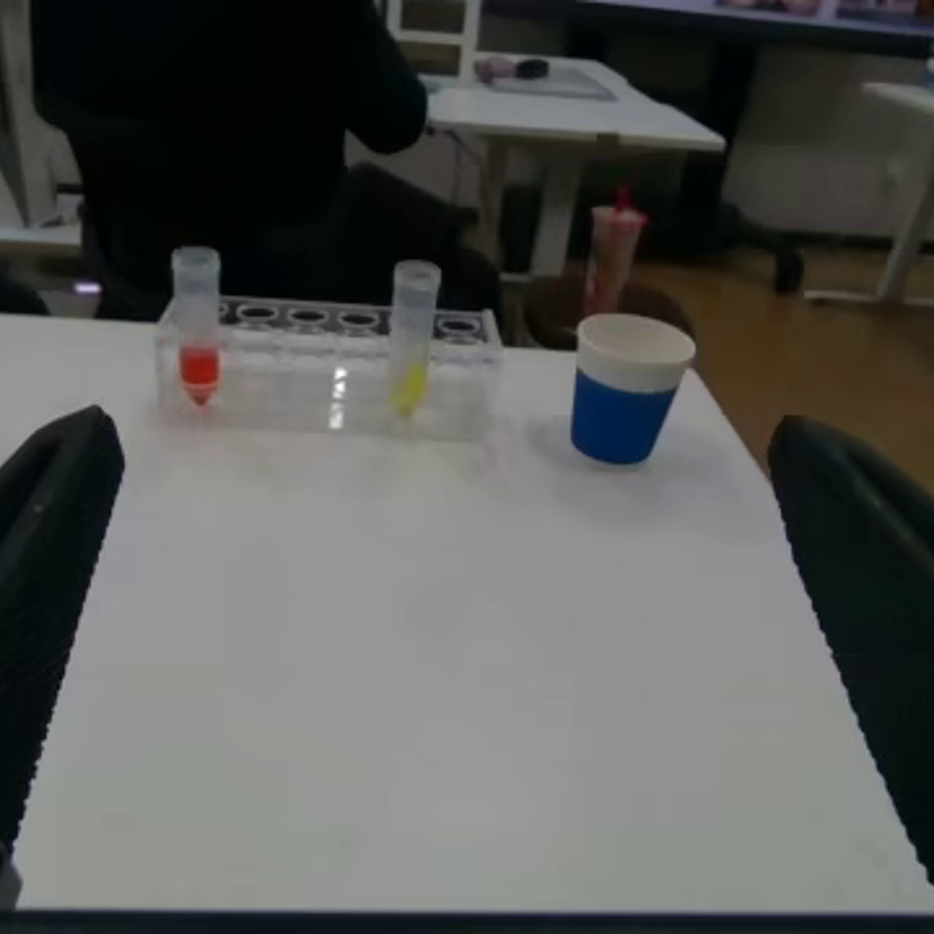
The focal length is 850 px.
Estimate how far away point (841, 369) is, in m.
2.474
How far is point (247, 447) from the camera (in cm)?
59.2
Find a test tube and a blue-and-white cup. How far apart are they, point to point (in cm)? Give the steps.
Test tube: at (416, 273), depth ≈ 56.8 cm
Blue-and-white cup: at (634, 348), depth ≈ 58.1 cm
Gap across the image ≈ 15.8 cm
Depth gap = 58.1 − 56.8 = 1.3 cm
Distance = √(gap across the image² + depth gap²) = √(15.8² + 1.3²) = 15.9 cm
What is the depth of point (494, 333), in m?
0.605
